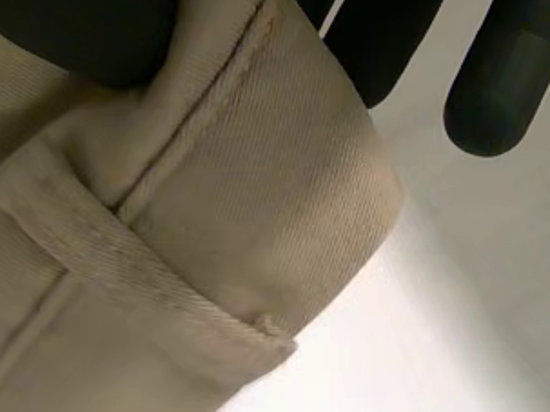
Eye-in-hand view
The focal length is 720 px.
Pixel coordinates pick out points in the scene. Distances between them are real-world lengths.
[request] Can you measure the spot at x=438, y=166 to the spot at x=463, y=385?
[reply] 8.0 in.
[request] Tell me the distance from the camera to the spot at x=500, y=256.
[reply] 25.1 in.
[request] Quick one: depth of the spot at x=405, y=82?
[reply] 25.4 in.
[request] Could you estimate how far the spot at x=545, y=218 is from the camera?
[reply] 24.0 in.
